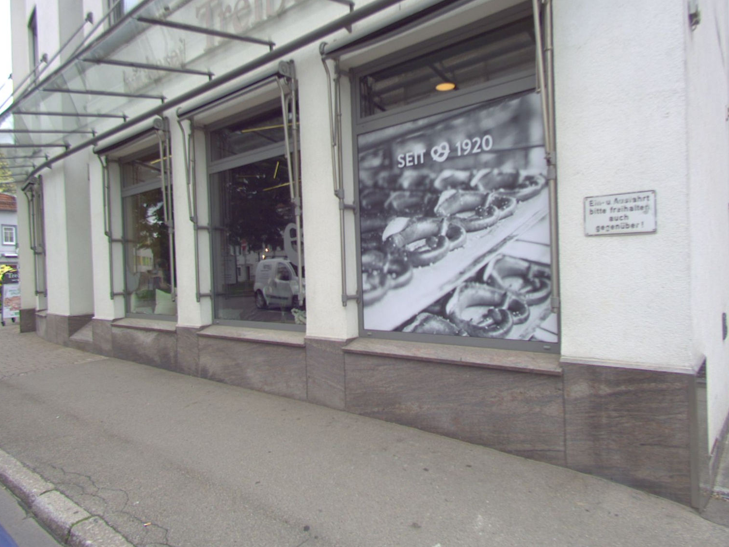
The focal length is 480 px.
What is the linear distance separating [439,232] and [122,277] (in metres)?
5.62

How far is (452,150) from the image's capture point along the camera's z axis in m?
3.78

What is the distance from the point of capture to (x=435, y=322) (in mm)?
3900

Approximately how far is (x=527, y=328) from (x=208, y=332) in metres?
3.86

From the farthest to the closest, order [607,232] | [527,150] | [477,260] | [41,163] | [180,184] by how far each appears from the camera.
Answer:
[41,163] > [180,184] > [477,260] > [527,150] > [607,232]

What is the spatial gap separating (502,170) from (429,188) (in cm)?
63

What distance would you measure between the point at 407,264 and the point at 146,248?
5303 mm

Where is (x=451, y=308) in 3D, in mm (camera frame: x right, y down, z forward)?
(678, 268, 3804)

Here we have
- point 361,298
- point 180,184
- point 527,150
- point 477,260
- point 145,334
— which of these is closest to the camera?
point 527,150

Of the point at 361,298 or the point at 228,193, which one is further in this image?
the point at 228,193

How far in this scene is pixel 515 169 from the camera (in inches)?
136

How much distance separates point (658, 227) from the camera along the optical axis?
2.80m

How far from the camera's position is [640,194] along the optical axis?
2.81 meters

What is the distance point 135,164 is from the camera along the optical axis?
7.63 metres

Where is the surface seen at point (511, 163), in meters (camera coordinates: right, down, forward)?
(1.05, -0.76, 3.46)

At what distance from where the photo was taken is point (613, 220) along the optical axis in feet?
9.65

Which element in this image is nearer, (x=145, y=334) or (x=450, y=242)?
(x=450, y=242)

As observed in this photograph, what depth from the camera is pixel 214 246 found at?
233 inches

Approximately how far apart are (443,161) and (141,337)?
4.92 m

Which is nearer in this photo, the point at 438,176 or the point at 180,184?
the point at 438,176

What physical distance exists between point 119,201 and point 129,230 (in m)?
0.45

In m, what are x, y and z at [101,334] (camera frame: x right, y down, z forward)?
(-4.04, 0.92, 7.37)

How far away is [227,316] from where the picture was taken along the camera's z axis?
5843 millimetres
